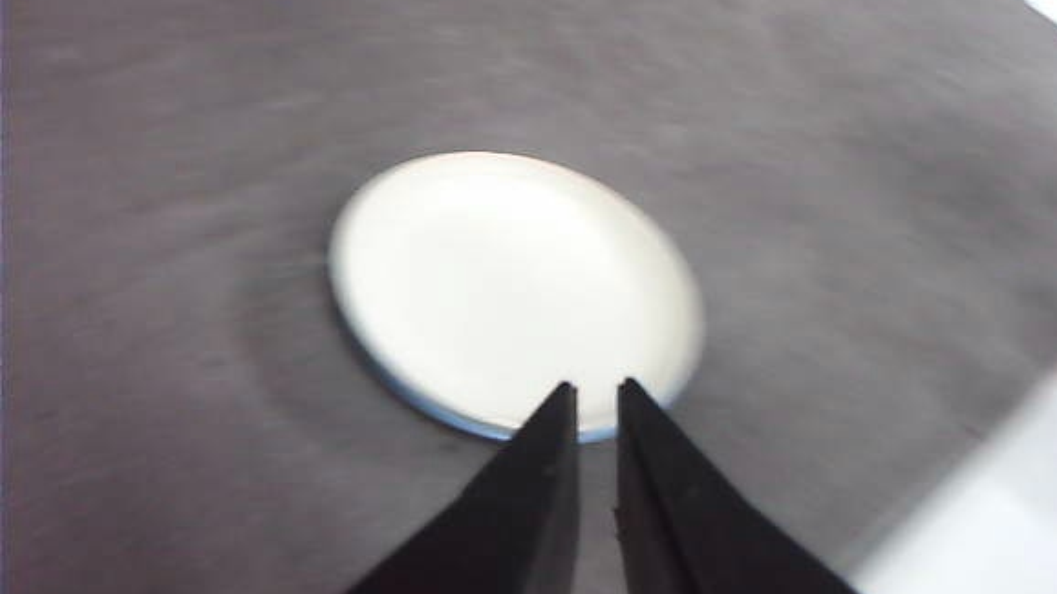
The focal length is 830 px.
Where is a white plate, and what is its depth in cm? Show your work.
Pixel: (498, 276)
Edges: (334, 291), (700, 299)
Size in pixels = sqrt((700 - 334)**2 + (299 - 291)**2) = 366 px
True size ~ 22.3 cm
Distance = focal length * true size / size in pixels = 830 * 22.3 / 366 = 50.6 cm
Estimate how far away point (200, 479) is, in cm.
37.8
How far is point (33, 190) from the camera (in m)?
0.462
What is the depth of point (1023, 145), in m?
0.775
